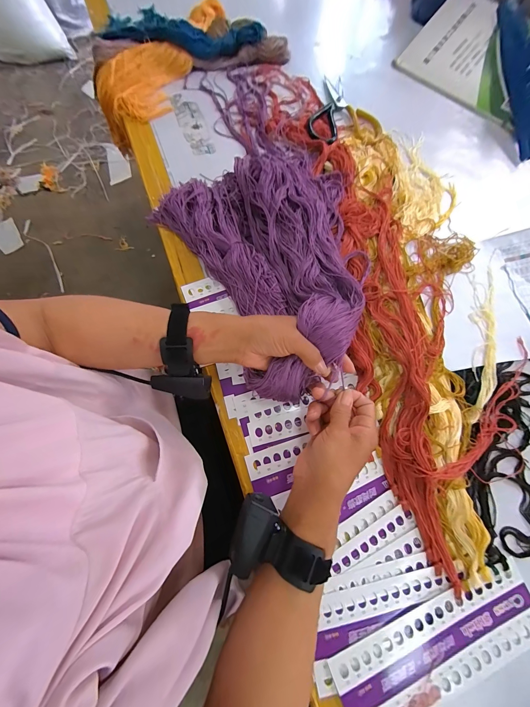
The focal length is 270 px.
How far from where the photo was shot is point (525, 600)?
312 millimetres

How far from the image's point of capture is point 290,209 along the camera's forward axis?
0.402 m

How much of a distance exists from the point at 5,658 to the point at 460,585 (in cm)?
41.1

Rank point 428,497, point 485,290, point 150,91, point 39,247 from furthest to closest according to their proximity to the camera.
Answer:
point 39,247 → point 150,91 → point 485,290 → point 428,497

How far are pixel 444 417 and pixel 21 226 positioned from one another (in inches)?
74.17

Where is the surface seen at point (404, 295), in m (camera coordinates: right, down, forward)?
(0.200, -0.083, 0.387)

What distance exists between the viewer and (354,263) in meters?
0.410

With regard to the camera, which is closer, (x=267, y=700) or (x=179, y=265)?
(x=267, y=700)

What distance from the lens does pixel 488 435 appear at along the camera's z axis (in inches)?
13.89

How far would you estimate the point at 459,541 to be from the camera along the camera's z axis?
0.319 metres

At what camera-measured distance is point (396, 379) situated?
37.0 cm

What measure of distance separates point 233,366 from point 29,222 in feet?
5.382

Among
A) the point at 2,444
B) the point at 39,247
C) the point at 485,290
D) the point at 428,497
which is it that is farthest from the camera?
the point at 39,247

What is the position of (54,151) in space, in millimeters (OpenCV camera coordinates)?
(-1154, -1108, 1481)

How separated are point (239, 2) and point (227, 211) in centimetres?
94.2

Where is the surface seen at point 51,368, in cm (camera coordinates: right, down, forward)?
(-19.3, 1.4, 24.5)

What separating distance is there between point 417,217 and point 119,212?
140.2cm

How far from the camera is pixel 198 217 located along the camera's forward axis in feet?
1.386

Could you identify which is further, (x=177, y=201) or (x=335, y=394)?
(x=177, y=201)

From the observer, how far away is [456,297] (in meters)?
0.413

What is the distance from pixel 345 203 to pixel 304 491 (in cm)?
43.7

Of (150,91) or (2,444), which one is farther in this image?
(150,91)

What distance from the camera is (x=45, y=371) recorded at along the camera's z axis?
23.9 centimetres
